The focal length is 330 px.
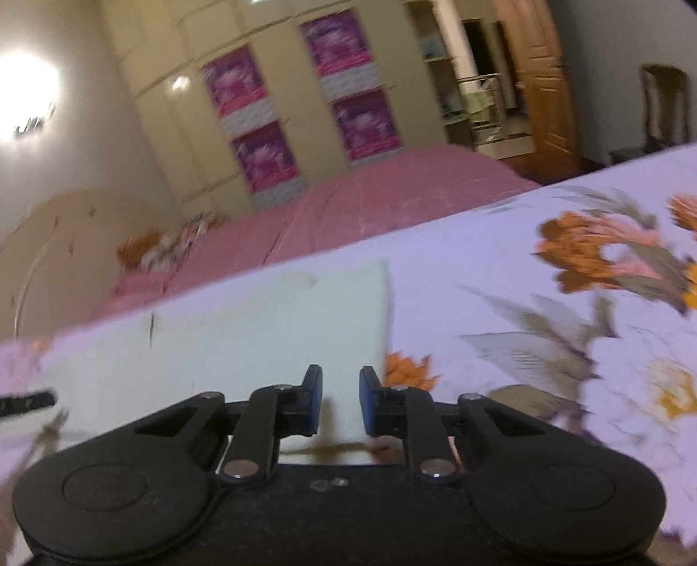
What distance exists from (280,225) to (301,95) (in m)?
1.15

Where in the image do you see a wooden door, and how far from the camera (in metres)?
(537, 85), 2.246 metres

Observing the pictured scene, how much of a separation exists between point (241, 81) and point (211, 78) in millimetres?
231

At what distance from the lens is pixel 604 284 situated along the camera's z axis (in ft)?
0.58

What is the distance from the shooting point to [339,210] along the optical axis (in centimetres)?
131.8

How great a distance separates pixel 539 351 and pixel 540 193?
0.731 feet

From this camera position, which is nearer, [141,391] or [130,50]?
[141,391]

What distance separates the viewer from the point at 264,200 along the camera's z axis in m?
2.43

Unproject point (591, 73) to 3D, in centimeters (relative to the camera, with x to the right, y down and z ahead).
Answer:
(185.8, -164.1, 166.5)

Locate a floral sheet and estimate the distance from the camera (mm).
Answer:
[551,313], 179 mm

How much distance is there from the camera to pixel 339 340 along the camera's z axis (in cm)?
21.9

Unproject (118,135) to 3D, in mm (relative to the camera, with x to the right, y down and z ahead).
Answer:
(-1570, -1033, 1734)

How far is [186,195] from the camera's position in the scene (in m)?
2.34

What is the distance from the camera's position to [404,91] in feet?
6.83

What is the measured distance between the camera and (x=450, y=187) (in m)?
1.21

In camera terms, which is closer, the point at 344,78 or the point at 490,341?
the point at 490,341

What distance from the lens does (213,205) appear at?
7.902 feet

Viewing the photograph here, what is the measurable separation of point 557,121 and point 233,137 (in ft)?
8.63

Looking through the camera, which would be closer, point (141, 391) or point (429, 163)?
point (141, 391)
